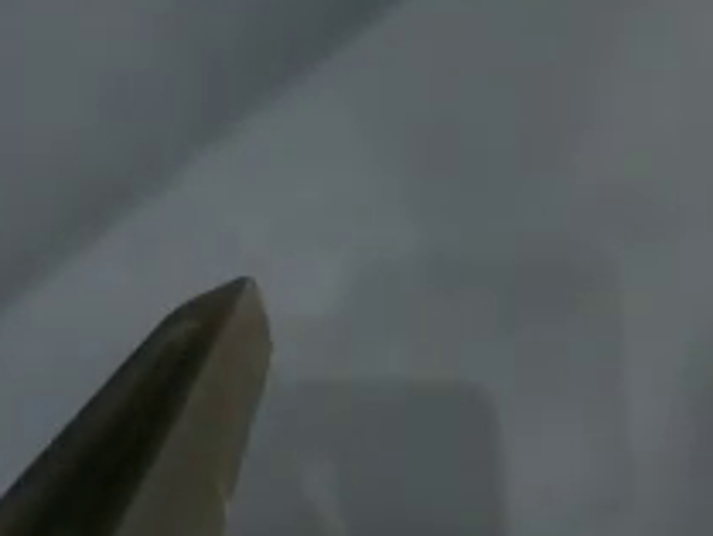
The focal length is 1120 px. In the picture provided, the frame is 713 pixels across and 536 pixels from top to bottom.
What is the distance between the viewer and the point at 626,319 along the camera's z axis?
0.178 meters

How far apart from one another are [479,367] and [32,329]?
0.234 feet

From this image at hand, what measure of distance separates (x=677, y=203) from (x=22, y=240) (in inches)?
4.30

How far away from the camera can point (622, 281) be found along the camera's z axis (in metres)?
0.181

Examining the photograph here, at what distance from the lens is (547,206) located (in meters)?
0.191

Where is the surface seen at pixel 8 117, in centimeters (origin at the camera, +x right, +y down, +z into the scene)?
(-5.8, -2.5, 21.8)

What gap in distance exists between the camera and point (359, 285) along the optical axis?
189mm

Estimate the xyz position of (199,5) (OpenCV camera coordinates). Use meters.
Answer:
(-0.027, -0.048, 0.227)

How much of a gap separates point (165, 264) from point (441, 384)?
0.051 meters

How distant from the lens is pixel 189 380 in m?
0.109

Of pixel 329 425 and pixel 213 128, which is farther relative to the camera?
pixel 213 128

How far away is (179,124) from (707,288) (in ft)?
0.319

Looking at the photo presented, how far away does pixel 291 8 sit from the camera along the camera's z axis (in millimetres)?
223

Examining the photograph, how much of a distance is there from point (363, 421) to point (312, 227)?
3.7cm

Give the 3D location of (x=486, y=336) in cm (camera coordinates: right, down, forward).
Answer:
(2.1, 1.1, 18.1)

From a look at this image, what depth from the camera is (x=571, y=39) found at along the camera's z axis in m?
0.209

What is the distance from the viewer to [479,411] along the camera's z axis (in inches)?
6.85

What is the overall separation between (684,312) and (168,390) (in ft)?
0.320

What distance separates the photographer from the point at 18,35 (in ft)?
0.748
